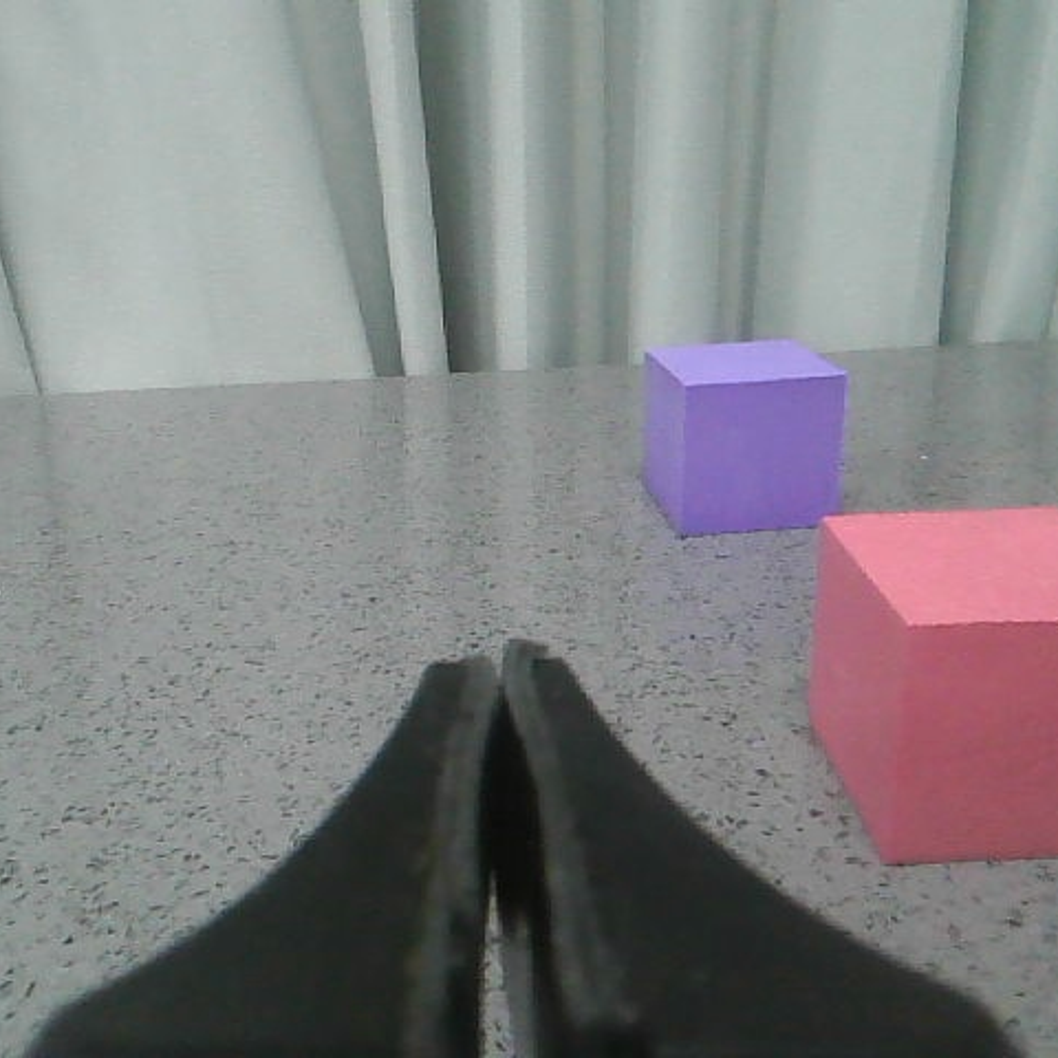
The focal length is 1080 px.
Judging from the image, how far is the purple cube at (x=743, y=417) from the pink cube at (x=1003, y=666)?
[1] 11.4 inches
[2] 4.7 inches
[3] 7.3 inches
3
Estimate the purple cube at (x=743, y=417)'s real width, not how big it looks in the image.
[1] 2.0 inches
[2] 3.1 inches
2
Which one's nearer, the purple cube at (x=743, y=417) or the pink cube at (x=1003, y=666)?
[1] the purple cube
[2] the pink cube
2
